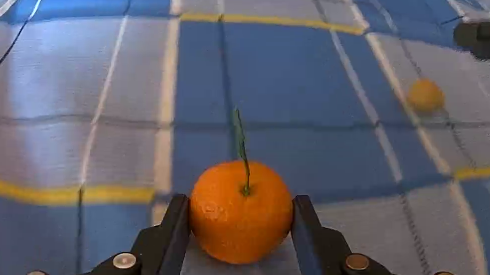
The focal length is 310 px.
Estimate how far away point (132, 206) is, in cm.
13.5
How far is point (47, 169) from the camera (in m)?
0.138
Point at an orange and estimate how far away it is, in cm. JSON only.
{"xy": [242, 212], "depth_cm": 10.2}
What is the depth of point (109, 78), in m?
0.185
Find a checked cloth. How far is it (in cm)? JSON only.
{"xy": [292, 74], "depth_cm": 20.9}
